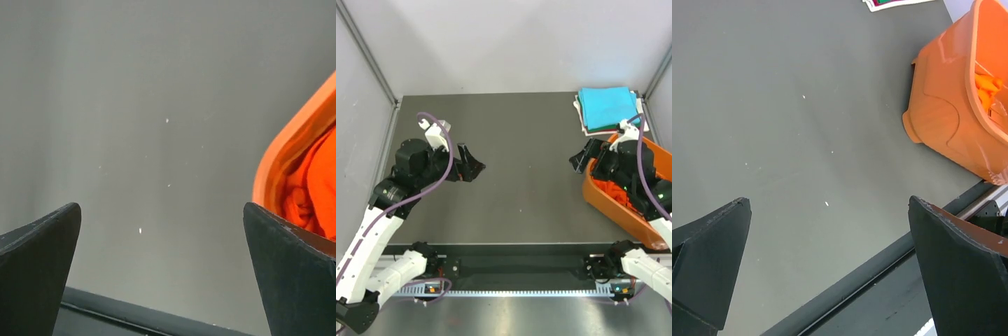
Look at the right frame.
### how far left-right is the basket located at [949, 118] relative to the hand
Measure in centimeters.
21 centimeters to the right.

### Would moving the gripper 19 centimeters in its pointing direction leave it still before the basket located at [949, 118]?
Yes.

